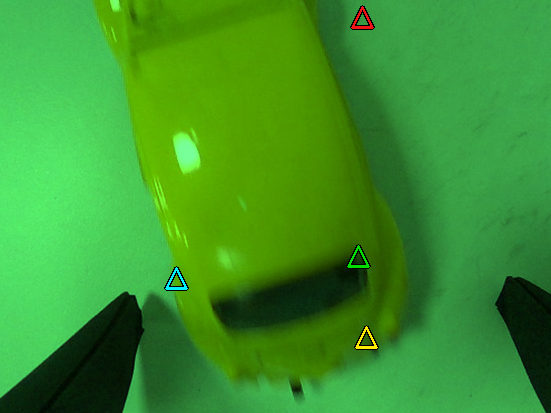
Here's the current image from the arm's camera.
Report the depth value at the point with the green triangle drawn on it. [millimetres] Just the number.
76
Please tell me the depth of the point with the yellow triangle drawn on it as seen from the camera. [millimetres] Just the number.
84
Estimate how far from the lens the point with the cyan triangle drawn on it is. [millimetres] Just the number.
86
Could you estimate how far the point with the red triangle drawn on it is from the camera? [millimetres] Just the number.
109
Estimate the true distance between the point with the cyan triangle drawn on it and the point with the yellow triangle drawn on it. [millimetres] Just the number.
38
